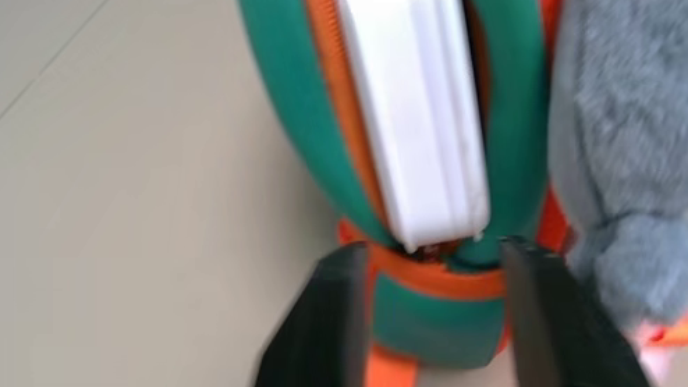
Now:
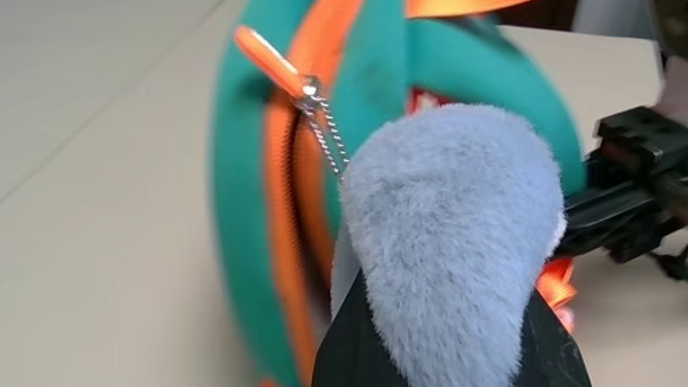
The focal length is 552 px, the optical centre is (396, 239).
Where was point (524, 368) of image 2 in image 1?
on the gripper
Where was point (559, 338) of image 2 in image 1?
on the gripper
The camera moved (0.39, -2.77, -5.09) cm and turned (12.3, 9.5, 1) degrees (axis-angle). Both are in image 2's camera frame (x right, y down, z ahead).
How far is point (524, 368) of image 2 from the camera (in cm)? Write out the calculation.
Match in image 1: it moves with the camera, so can't triangulate
Depth ≈ 8.8 cm
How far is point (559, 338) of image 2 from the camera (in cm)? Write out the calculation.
Match in image 1: it moves with the camera, so can't triangulate
Depth ≈ 9.2 cm
